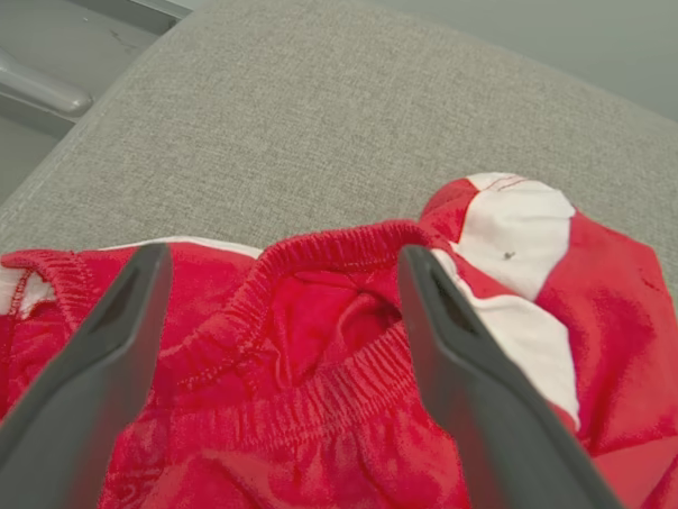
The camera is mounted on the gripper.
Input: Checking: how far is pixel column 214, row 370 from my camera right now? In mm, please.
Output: ~165mm
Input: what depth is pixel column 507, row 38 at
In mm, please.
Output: ~623mm
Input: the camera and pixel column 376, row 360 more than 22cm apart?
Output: No
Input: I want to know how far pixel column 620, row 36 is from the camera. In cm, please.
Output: ~58.5cm
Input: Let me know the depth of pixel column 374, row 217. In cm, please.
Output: ~24.4cm
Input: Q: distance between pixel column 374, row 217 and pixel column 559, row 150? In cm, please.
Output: ~11.4cm
